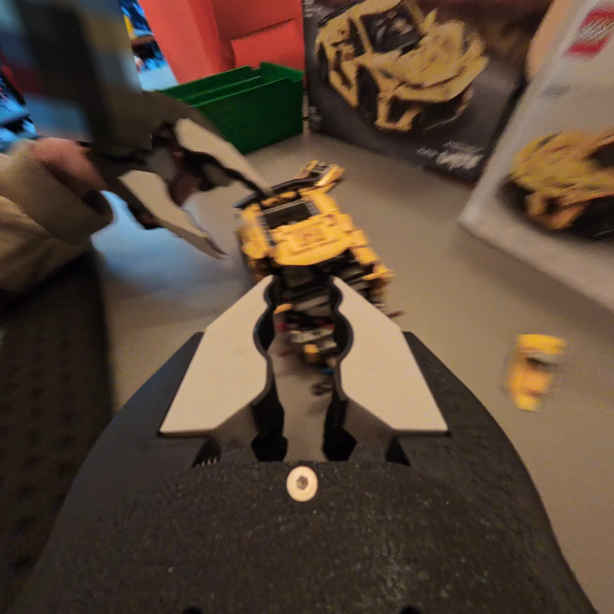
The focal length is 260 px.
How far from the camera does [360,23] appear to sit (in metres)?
0.380

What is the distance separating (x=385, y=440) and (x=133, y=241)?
455 mm

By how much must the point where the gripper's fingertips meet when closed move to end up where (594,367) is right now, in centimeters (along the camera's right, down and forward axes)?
(22.9, 6.4, 5.2)

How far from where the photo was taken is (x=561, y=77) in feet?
0.698

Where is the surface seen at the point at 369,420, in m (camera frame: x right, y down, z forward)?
(0.016, 0.029, 0.066)

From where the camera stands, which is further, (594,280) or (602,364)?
(594,280)

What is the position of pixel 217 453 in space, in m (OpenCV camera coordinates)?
(-0.023, 0.037, 0.065)

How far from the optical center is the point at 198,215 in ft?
1.372

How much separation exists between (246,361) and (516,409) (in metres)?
0.217

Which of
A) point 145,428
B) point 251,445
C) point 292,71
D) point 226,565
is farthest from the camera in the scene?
point 292,71

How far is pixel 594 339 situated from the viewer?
21.8 cm

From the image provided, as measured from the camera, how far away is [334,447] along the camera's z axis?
7.53 inches

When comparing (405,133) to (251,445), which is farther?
(405,133)

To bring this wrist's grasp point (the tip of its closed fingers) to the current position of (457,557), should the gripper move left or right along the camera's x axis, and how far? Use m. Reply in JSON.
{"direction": "right", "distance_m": 0.025}

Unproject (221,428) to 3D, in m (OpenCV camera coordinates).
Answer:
(-0.021, 0.030, 0.063)

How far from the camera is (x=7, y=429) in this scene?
0.678 ft

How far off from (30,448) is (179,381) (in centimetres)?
22.7

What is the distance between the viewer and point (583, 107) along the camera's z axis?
0.209 metres

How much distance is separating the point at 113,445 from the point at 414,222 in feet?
1.203

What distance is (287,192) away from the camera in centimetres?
31.1

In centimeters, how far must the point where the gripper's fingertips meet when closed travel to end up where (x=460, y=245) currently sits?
24.6

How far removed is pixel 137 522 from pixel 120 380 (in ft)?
0.834

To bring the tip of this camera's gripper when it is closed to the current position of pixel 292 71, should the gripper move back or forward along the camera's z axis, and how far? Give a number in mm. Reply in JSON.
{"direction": "forward", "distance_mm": 367}

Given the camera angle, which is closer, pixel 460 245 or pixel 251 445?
pixel 251 445

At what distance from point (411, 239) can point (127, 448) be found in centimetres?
33.5

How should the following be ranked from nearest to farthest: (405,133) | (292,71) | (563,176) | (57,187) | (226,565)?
(226,565) < (563,176) < (57,187) < (405,133) < (292,71)

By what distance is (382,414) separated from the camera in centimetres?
6.6
